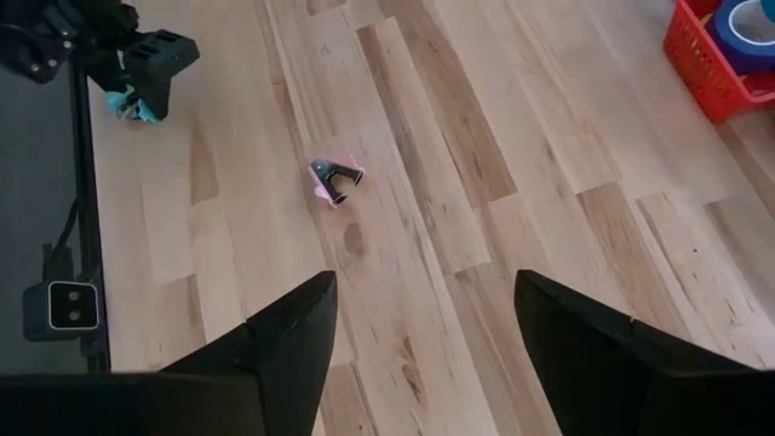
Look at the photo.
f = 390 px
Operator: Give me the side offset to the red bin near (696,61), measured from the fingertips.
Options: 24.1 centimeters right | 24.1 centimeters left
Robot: 24.1 centimeters right
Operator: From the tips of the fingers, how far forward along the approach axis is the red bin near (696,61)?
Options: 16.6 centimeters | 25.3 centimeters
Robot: 25.3 centimeters
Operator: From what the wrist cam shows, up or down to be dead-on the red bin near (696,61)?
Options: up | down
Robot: up
